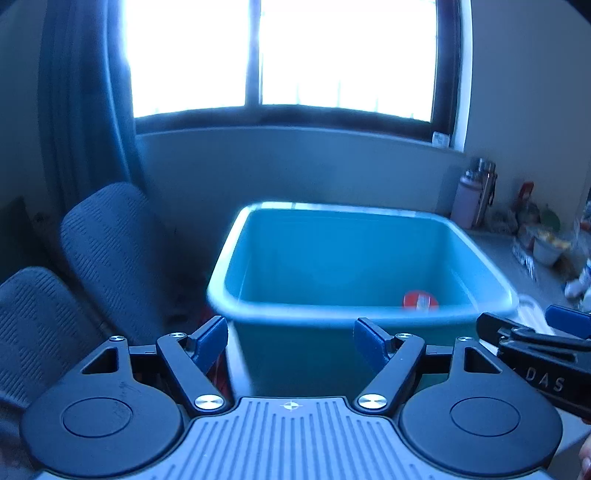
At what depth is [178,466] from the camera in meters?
0.035

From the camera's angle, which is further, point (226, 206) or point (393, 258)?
point (226, 206)

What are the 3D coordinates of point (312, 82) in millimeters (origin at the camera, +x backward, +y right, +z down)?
(-853, 40, -626)

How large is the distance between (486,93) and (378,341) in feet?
3.249

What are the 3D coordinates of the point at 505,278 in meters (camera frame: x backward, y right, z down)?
(-0.256, 0.242, 0.031)

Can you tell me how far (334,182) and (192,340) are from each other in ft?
2.692

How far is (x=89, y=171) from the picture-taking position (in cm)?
66.6

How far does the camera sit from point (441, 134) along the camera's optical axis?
2.534 ft

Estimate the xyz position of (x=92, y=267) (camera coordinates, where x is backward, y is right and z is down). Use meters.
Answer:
(-0.490, -0.481, 0.032)

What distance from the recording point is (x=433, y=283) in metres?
0.406

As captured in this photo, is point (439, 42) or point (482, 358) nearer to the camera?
point (482, 358)

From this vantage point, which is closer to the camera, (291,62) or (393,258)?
(393,258)

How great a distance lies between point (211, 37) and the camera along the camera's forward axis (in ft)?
2.435

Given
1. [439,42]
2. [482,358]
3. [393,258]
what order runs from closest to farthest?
[482,358] < [393,258] < [439,42]

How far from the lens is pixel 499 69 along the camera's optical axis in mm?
589

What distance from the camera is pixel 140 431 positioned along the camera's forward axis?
0.042 meters

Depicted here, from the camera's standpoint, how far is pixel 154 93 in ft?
2.792

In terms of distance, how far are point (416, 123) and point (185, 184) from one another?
0.867 meters

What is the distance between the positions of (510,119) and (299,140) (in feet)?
2.525

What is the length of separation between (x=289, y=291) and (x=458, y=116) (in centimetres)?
86.0

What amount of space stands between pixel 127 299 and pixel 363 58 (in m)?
1.086

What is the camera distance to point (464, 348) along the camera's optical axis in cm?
7.8

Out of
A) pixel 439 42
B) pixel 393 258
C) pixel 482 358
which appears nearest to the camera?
pixel 482 358
